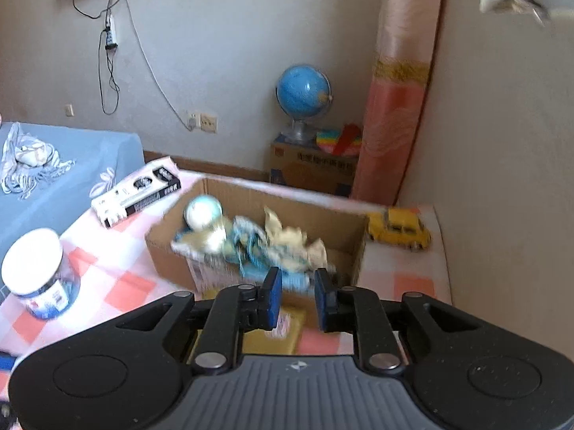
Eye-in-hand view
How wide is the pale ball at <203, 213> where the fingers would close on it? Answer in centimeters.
4.9 cm
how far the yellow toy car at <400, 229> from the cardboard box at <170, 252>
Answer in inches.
11.7 in
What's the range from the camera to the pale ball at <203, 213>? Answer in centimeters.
33.6 cm
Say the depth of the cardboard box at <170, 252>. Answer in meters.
0.277 m
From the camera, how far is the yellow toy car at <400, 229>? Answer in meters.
0.399 m
